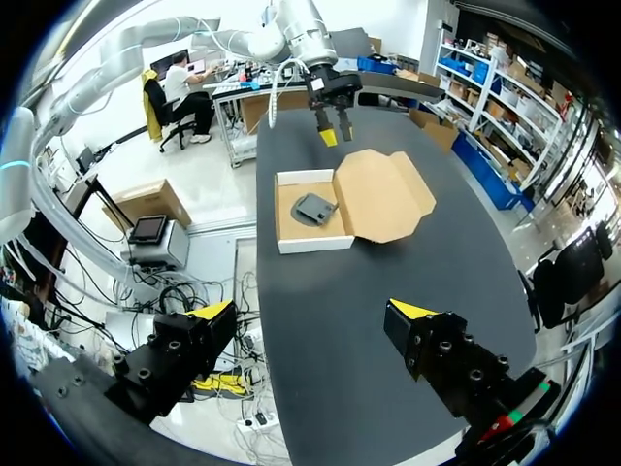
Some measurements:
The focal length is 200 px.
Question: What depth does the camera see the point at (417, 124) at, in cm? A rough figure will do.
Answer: ~182 cm

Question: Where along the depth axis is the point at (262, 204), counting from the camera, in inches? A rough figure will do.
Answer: ~18 in

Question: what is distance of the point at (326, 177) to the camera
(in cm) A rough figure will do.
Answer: ~50 cm

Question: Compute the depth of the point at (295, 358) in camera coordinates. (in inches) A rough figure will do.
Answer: ~11 in

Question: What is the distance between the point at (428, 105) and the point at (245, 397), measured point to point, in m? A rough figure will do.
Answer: ~3.86 m

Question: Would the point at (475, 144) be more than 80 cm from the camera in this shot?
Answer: yes

